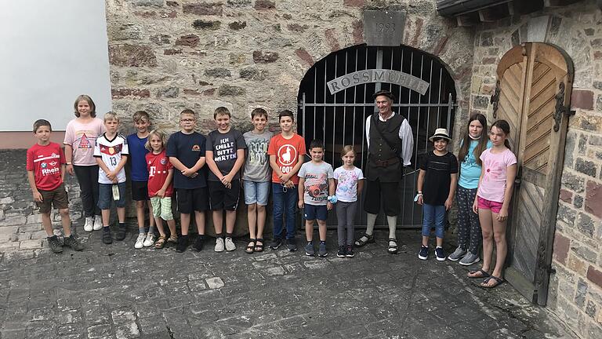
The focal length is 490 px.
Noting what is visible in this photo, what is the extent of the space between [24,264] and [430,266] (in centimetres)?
414

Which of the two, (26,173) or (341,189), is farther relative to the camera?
(26,173)

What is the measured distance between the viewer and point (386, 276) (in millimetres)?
4789

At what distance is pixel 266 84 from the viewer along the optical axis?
18.2ft

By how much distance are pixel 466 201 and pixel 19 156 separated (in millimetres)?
7977

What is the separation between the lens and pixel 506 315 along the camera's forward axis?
159 inches

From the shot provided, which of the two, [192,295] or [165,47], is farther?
[165,47]

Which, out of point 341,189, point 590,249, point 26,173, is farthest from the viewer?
point 26,173

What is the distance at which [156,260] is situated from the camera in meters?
5.11

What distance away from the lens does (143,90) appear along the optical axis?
5473mm

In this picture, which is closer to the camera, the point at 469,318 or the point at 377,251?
the point at 469,318

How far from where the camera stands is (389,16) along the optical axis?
547 cm

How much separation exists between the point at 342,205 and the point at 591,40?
8.84 feet

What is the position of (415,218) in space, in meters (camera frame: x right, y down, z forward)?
(1.47, 0.63, 6.30)

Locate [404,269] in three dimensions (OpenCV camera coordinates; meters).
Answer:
(1.05, 1.01, 4.96)

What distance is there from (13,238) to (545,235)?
5598 millimetres

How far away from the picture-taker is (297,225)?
19.9ft

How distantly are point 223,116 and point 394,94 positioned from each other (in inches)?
100

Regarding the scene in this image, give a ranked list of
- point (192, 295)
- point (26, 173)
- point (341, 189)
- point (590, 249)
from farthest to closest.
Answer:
point (26, 173) > point (341, 189) > point (192, 295) > point (590, 249)

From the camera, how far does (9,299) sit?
422cm

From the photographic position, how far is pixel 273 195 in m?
5.45

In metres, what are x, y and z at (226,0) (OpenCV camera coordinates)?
(-0.80, -1.84, 5.34)

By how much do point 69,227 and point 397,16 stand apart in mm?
4322
